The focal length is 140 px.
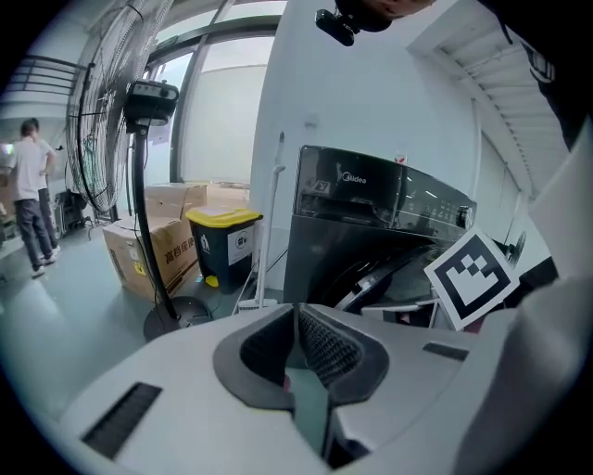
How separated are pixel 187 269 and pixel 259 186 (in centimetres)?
95.7

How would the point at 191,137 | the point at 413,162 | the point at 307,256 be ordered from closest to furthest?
the point at 307,256 → the point at 413,162 → the point at 191,137

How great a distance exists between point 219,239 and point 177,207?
51.2 cm

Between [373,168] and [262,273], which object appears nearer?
[373,168]

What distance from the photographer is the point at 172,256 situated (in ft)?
2.778

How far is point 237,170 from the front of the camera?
128.5cm

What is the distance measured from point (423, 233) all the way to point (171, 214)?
4.653 ft

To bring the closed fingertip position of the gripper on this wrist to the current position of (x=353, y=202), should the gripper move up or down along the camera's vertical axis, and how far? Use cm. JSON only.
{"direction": "up", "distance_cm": 11.5}

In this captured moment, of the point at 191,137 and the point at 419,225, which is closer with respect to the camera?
the point at 419,225

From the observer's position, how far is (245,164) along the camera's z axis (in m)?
1.264

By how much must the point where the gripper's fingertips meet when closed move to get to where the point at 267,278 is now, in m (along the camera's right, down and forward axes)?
(-0.229, 0.313, 0.978)

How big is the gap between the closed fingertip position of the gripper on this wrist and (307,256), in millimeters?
207

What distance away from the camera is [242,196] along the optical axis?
54.17 inches

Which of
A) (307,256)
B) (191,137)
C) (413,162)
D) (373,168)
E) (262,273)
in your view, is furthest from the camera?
(191,137)

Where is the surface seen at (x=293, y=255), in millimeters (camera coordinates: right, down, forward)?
(-4, 51, 319)

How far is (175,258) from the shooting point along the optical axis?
2.883 feet

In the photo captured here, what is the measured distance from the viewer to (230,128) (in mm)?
1133

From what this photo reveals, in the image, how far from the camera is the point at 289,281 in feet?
1.139

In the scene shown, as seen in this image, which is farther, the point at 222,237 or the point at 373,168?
the point at 222,237

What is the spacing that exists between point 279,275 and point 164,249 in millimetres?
865

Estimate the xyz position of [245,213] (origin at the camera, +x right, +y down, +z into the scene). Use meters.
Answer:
(-0.344, -0.136, 0.935)

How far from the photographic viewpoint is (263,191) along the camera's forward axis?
3.342ft

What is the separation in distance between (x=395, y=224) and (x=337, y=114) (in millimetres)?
1055

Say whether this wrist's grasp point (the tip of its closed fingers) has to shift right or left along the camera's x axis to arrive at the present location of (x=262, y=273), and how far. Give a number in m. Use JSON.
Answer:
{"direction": "left", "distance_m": 0.157}

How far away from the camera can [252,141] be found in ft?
3.871

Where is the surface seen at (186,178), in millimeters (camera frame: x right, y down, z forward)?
(-1231, -625, 1307)

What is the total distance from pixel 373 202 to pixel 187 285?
4.478 ft
